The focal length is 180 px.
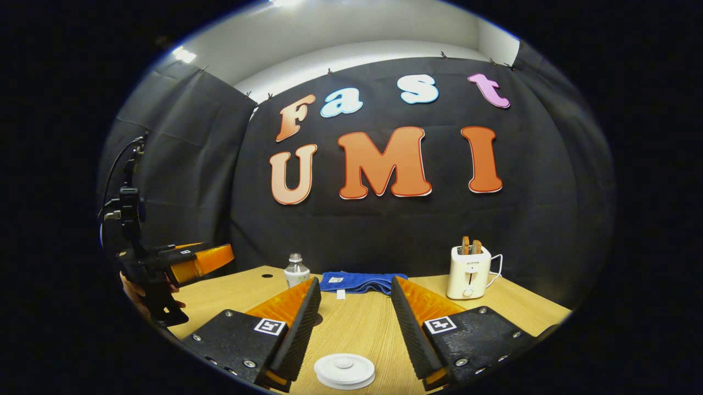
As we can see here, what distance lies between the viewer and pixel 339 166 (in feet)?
2.356

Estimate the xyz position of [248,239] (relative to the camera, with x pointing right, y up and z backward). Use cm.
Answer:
(-63.6, -25.6, -90.0)

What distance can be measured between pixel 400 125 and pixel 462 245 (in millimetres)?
577

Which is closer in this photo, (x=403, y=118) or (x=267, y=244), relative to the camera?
(x=403, y=118)

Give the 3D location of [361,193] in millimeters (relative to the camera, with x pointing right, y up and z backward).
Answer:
(32, 37, -685)

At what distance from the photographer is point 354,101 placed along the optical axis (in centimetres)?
72.4

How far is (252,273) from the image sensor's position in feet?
2.290

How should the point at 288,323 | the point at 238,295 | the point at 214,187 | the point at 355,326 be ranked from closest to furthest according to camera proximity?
the point at 288,323 < the point at 355,326 < the point at 238,295 < the point at 214,187

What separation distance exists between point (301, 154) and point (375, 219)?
495 mm

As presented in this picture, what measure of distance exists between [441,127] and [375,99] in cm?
34.9

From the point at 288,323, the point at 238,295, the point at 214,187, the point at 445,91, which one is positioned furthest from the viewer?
the point at 214,187

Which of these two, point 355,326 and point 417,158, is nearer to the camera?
point 355,326

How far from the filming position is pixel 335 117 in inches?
29.84

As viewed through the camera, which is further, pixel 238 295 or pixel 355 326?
pixel 238 295

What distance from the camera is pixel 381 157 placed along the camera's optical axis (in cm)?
66.8

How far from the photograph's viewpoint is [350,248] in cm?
71.0

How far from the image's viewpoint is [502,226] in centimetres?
48.6

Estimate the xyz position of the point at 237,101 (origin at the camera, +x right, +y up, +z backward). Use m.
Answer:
(-0.979, 0.963, -0.983)

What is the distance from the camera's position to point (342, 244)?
71.9 centimetres

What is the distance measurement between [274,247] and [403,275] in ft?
2.122

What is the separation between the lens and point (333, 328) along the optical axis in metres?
0.324

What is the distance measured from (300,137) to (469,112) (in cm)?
82.2

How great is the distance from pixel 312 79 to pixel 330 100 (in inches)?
13.15
